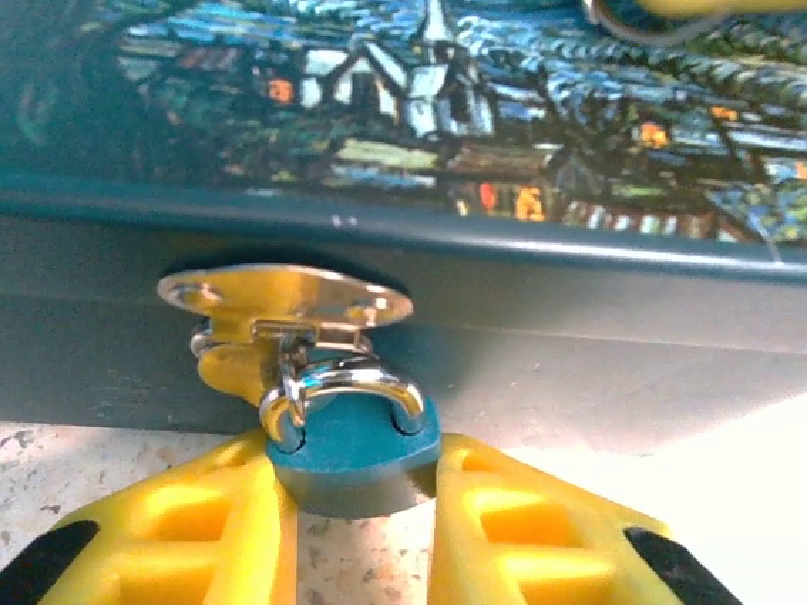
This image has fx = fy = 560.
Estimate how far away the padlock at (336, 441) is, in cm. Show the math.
Real span ≈ 2.5 cm
Endpoints: (268, 453), (438, 425)
Span in pixels = sqrt((438 - 268)^2 + (453 - 425)^2) = 172 px
Distance from the camera = focal length * real span / span in pixels = 560 * 2.5 / 172 = 8.1 cm
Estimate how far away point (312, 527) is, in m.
0.108
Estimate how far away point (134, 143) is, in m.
0.050
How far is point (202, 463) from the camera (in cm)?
7.9
